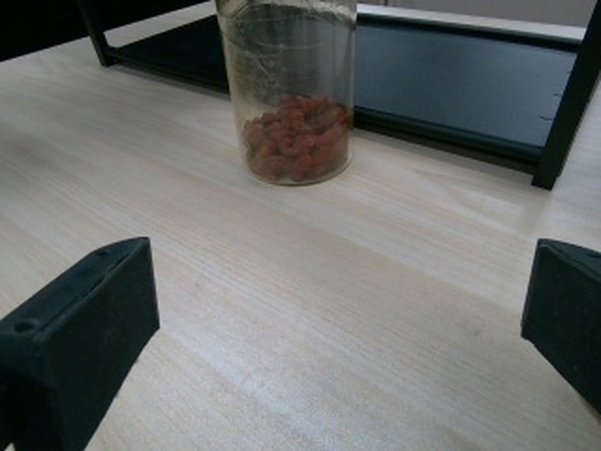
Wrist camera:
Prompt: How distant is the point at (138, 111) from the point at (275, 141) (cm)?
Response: About 15.2 centimetres, straight-line.

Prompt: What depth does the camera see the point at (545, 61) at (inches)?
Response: Around 12.4 inches.

